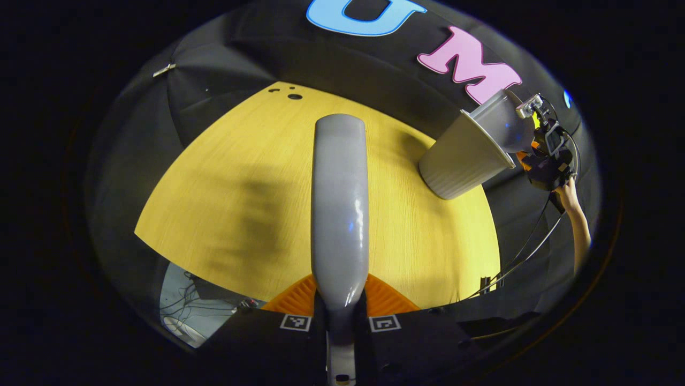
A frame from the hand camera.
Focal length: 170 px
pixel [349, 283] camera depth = 95mm.
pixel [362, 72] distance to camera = 441mm.
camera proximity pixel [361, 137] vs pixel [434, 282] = Pixel [361, 137].
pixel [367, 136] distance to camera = 494mm.
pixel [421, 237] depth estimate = 370mm.
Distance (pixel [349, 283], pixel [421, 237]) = 336mm.
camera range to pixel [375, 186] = 399mm.
